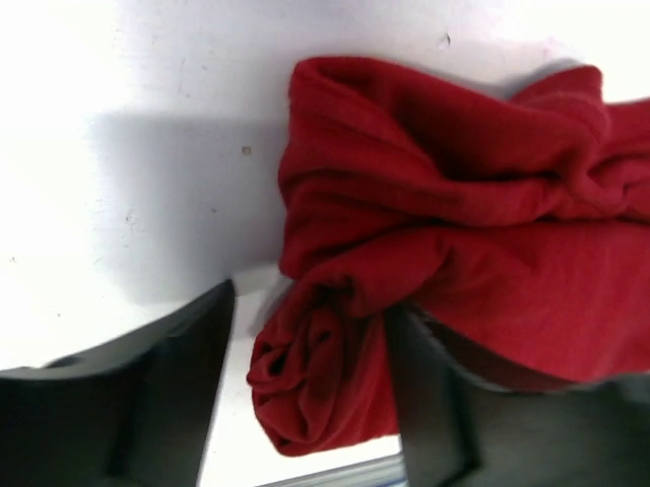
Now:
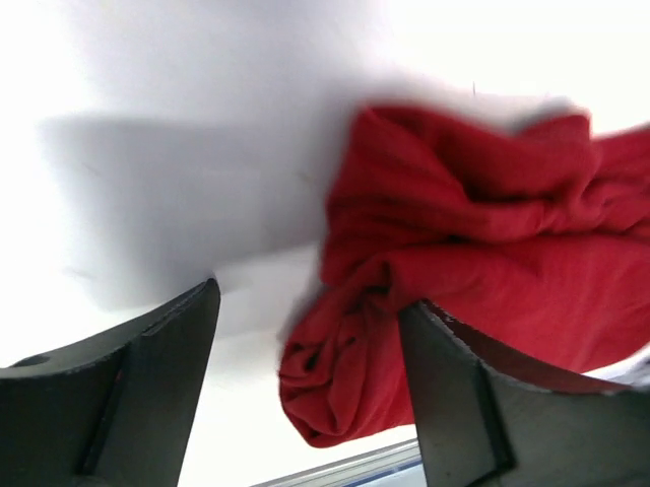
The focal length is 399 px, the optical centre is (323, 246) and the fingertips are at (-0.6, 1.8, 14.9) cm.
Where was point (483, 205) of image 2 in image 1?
[461, 182]
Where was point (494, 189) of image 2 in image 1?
[475, 162]
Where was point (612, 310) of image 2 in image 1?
[642, 313]
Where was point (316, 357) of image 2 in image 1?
[284, 359]
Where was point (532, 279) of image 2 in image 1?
[530, 273]
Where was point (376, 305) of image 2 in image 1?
[342, 301]
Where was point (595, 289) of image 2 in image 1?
[617, 287]
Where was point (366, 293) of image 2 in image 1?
[329, 287]
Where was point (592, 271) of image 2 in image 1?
[611, 265]
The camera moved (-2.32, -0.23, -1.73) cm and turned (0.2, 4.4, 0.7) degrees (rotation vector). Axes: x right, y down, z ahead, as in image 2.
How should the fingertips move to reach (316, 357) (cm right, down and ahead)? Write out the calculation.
In image 1: (284, 359)
Lens distortion: small
With the camera's turn undone = (284, 359) rotated by (-0.2, -4.4, -0.7) degrees = (254, 362)
Parallax in x = 254 − 316 = -62 px
Pixels from centre = 254 − 323 = -69 px
Depth = (focal length × move right − pixels from centre × move ahead) / parallax = (399 × (-2.32) − (-69) × (-1.73)) / (-62) = (-925.68 − 119.37) / (-62) = -1045.05 / (-62) = 16.9 cm
Right of the camera = (x − centre x) × depth / focal length = (316 − 323) × 16.9 / 399 = -0.3 cm
Down from the camera = (y − centre y) × depth / focal length = (357 − 246) × 16.9 / 399 = 4.7 cm
From the fingertips = (right, down, depth) − fingertips = (-0.3, 4.7, 16.9) − (-0.6, 1.8, 14.9) = (0.3, 2.9, 2.0) cm
Between the fingers? no
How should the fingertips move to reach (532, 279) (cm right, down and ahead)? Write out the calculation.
In image 1: (530, 273)
Lens distortion: small
With the camera's turn undone = (530, 273) rotated by (-0.2, -4.4, -0.7) degrees = (493, 271)
Parallax in x = 493 − 532 = -39 px
Pixels from centre = 493 − 323 = 170 px
Depth = (focal length × move right − pixels from centre × move ahead) / parallax = (399 × (-2.32) − 170 × (-1.73)) / (-39) = (-925.68 − (-294.1)) / (-39) = -631.58 / (-39) = 16.2 cm
Right of the camera = (x − centre x) × depth / focal length = (532 − 323) × 16.2 / 399 = 8.5 cm
Down from the camera = (y − centre y) × depth / focal length = (279 − 246) × 16.2 / 399 = 1.3 cm
From the fingertips = (right, down, depth) − fingertips = (8.5, 1.3, 16.2) − (-0.6, 1.8, 14.9) = (9.1, -0.5, 1.3) cm
Between the fingers? no
